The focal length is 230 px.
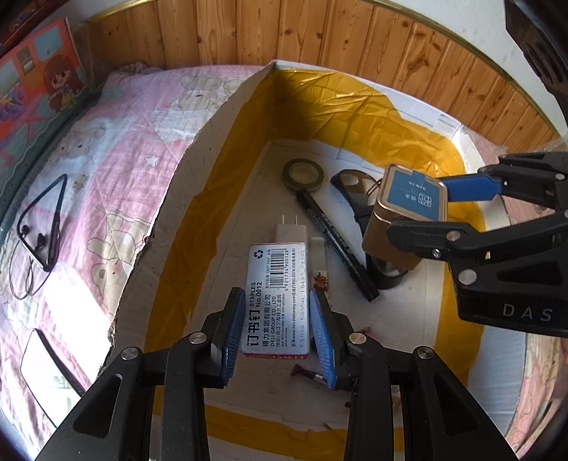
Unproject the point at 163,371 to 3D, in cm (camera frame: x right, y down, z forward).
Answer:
(-4.0, 4.8, 6.0)

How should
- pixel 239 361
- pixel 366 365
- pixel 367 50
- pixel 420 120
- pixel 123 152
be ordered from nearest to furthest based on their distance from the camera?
pixel 366 365
pixel 239 361
pixel 420 120
pixel 123 152
pixel 367 50

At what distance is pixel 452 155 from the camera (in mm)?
198

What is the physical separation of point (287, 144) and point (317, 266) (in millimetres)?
157

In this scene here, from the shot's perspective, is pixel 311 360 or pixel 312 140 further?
pixel 312 140

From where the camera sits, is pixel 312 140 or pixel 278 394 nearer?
pixel 278 394

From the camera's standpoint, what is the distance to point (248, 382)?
6.03 inches

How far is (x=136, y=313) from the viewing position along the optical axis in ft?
0.27

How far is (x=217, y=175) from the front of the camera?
156mm

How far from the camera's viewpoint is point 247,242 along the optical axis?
0.695 feet

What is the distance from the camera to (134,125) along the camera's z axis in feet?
0.97

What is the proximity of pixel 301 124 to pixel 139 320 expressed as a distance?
24.8 cm

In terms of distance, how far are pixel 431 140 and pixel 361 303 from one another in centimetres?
19.7

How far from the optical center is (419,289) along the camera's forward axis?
0.683 ft

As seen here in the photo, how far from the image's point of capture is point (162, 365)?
6.2cm

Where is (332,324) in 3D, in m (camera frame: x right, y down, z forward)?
(0.019, 0.037, 0.085)

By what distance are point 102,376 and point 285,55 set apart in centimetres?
54.7

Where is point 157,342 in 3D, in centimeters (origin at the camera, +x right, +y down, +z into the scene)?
(-6.9, 6.2, 10.3)

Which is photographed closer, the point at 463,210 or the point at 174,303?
the point at 174,303

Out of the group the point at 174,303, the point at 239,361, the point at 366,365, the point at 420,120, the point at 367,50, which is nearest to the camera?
the point at 366,365

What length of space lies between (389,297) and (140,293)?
0.20 metres

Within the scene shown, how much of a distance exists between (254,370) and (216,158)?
6.39 inches

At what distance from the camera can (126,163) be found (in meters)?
0.25
